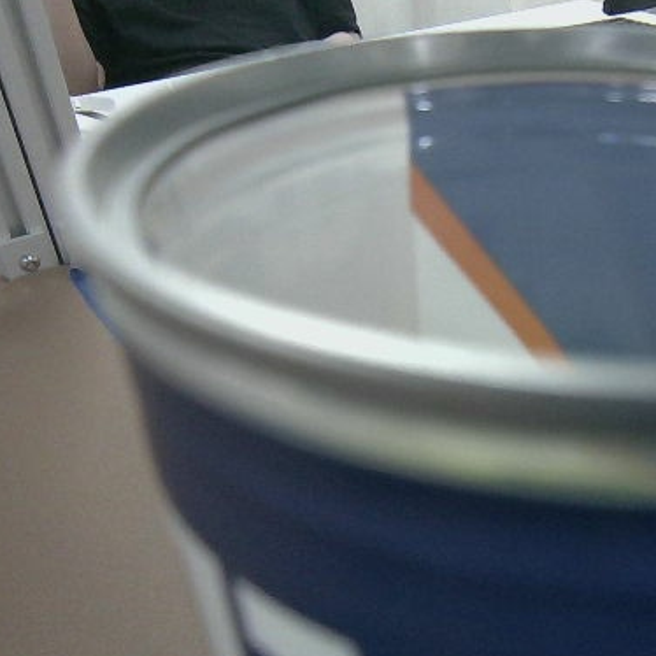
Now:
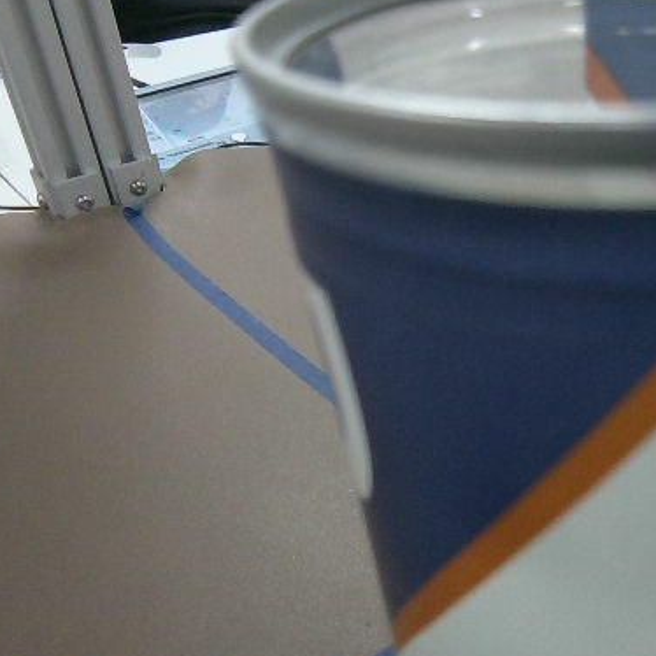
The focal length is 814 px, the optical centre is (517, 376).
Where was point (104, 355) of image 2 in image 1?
[28, 438]
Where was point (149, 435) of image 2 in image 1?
[64, 535]
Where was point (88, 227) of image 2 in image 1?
[33, 290]
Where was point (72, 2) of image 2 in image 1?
[15, 57]
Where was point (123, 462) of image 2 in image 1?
[30, 567]
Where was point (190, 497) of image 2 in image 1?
[98, 612]
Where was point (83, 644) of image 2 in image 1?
out of view
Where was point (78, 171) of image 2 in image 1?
[22, 230]
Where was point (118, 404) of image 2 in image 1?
[35, 497]
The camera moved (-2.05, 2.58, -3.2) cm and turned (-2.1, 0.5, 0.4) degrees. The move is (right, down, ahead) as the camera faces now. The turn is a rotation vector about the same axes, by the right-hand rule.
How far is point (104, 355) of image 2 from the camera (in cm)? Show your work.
Match in image 1: (28, 438)
Lens distortion: small
With the camera's turn undone = (28, 438) rotated by (2.1, -0.5, -0.4) degrees = (20, 412)
Shift in x = 20 - 104 = -84 px
Pixels from centre = 20 - 517 = -497 px
Depth = (focal length · move right - pixels from centre · move ahead) / shift = (814 · (-2.05) - (-497) · (-3.2)) / (-84) = (-1668.7 - 1590.4) / (-84) = -3259.1 / (-84) = 38.8 cm
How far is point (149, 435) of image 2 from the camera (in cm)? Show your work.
Match in image 1: (64, 535)
Lens distortion: small
With the camera's turn undone = (64, 535) rotated by (2.1, -0.5, -0.4) degrees = (59, 508)
Shift in x = 59 - 149 = -90 px
Pixels from centre = 59 - 517 = -458 px
Depth = (focal length · move right - pixels from centre · move ahead) / shift = (814 · (-2.05) - (-458) · (-3.2)) / (-90) = (-1668.7 - 1465.6) / (-90) = -3134.3 / (-90) = 34.8 cm
